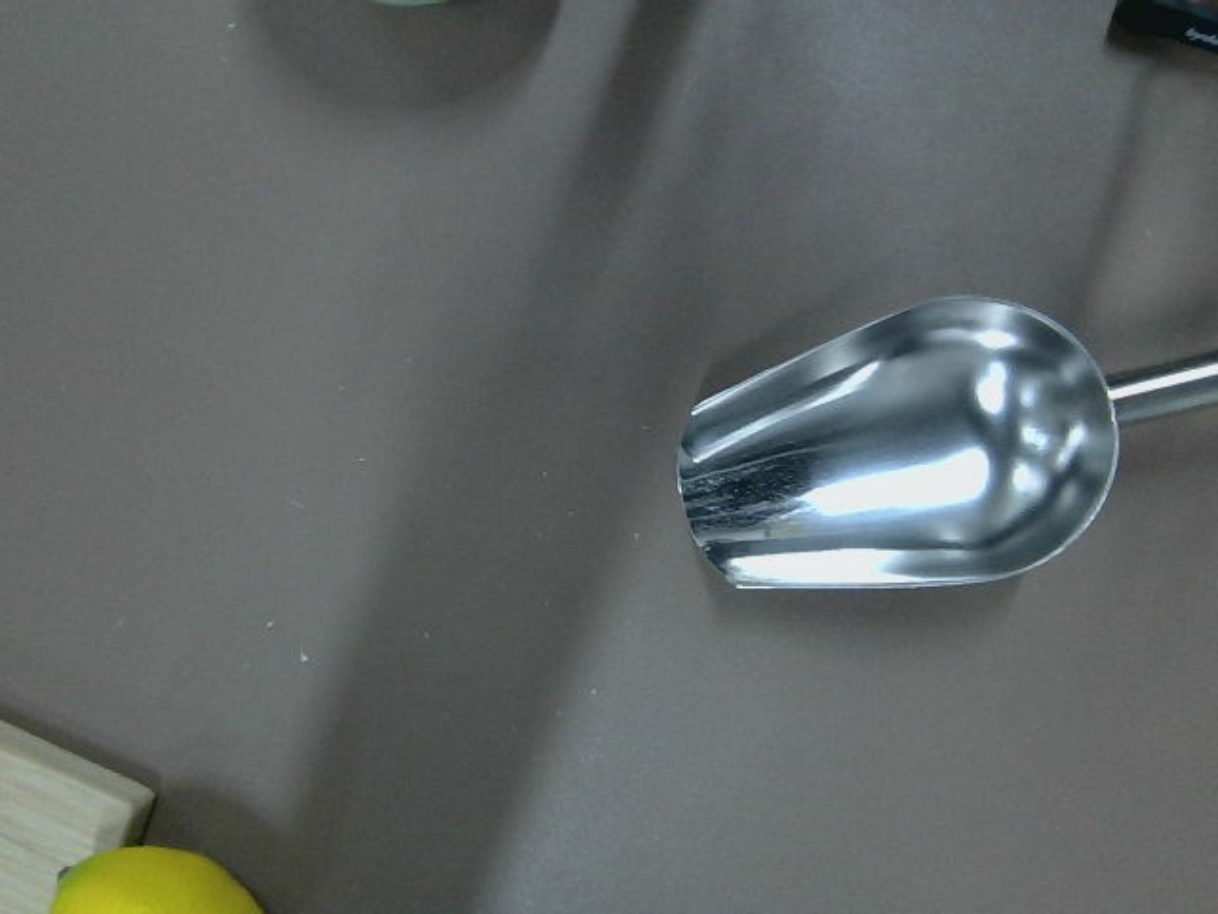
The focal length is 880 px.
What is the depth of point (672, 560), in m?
0.34
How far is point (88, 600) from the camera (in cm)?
36.5
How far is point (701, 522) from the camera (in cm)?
33.4
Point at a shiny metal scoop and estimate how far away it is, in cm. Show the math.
Location: (933, 448)
Edges: (679, 449), (1118, 436)
Apparent size = sqrt((1118 - 679)^2 + (449 - 436)^2) = 439 px
True size: about 14.7 cm
Distance from the camera = focal length * true size / apparent size = 880 * 14.7 / 439 = 29.5 cm
